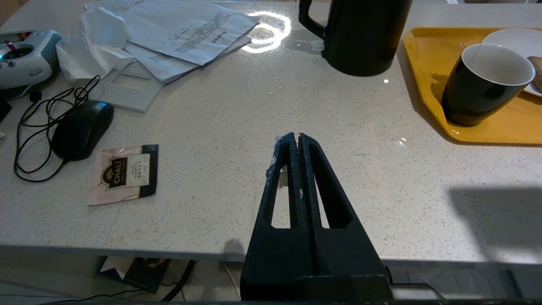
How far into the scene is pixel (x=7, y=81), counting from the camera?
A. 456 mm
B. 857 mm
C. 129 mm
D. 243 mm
A.
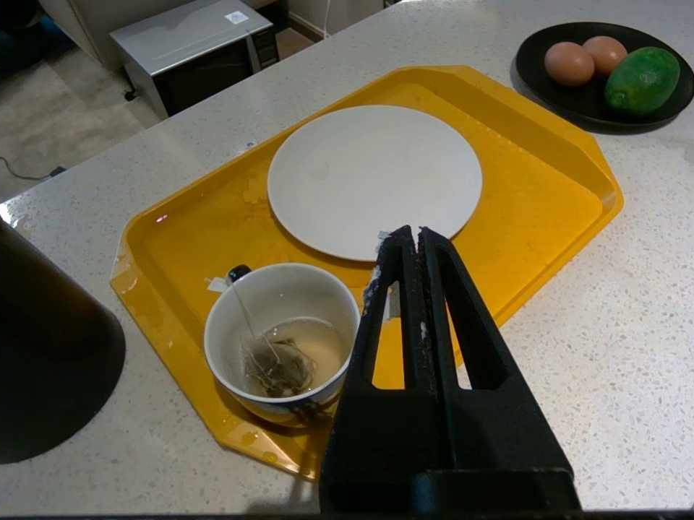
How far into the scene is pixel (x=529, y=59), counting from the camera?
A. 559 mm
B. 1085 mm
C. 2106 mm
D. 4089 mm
A.
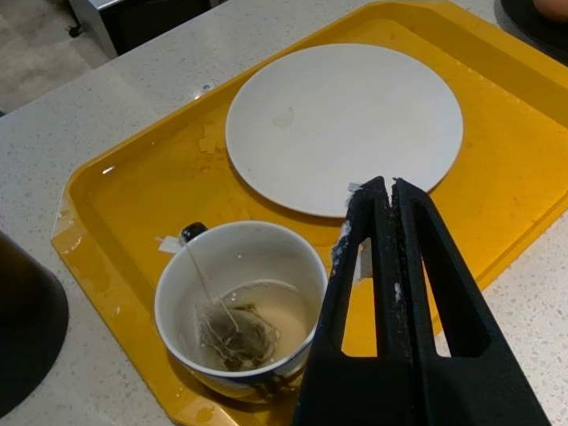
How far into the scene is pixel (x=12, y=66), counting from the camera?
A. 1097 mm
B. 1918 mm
B.
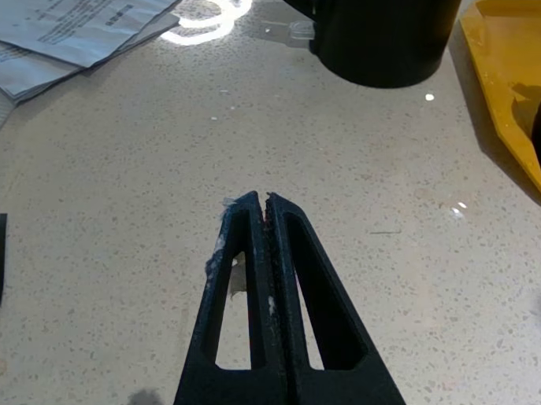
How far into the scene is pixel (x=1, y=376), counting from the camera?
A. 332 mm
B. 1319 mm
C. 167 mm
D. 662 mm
A.
